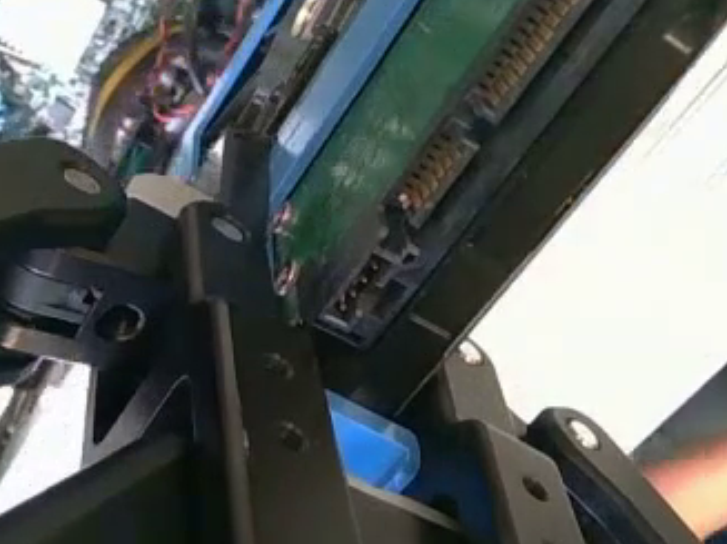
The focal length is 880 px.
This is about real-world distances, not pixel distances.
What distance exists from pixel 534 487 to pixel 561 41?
1.99 inches

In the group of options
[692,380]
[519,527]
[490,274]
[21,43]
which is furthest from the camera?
[692,380]

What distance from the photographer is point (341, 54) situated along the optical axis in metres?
0.139

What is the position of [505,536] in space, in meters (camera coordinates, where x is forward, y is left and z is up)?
(0.091, -0.014, -0.026)

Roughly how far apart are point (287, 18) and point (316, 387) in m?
0.102

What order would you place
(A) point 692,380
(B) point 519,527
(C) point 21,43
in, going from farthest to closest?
(A) point 692,380, (C) point 21,43, (B) point 519,527

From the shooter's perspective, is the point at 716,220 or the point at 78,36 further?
the point at 716,220

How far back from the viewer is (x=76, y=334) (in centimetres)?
10.4

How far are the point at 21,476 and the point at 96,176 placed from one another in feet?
1.037

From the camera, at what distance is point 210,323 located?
0.304 feet

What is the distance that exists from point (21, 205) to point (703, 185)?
49.7cm

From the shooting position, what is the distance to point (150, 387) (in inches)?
4.01

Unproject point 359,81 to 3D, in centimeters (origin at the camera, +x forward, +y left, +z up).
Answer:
(12.9, 0.1, 2.8)

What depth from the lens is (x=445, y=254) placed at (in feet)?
0.370

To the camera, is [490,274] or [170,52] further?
[170,52]

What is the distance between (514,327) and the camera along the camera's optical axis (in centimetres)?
57.0

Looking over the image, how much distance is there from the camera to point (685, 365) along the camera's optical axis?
613mm

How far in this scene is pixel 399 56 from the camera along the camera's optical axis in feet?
0.403

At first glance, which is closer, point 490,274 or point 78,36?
point 490,274

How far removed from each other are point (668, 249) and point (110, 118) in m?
0.348

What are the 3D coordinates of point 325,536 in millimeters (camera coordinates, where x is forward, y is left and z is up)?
(76, 3, -23)

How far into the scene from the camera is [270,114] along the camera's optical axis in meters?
0.156
